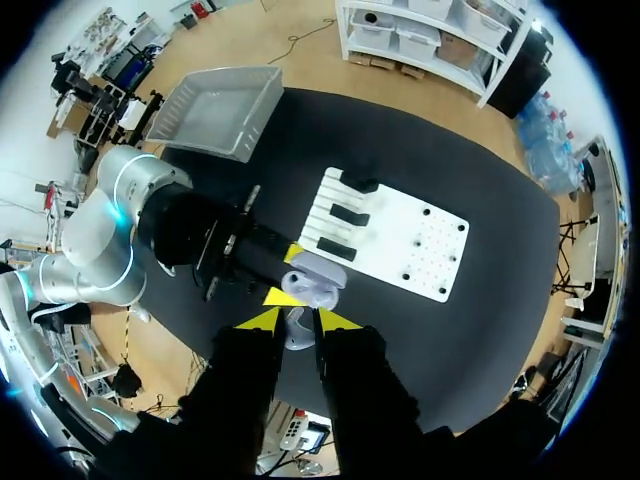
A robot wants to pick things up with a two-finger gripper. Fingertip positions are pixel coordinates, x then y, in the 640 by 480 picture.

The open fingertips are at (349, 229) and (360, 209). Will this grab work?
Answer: Yes

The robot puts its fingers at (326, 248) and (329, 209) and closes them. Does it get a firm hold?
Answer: No

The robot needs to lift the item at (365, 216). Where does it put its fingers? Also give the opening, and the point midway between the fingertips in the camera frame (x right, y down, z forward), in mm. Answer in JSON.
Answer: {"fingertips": [[344, 232], [358, 203]], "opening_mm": 56, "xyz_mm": [74, -26, 350]}

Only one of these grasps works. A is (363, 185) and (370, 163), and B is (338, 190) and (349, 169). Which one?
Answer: B

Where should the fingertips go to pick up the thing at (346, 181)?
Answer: [[354, 197], [362, 174]]

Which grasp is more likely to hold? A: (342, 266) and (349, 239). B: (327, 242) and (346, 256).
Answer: A

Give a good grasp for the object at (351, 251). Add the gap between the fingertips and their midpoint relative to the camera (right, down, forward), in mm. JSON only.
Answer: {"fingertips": [[332, 260], [341, 238]], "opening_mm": 41, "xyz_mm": [51, 27, 355]}

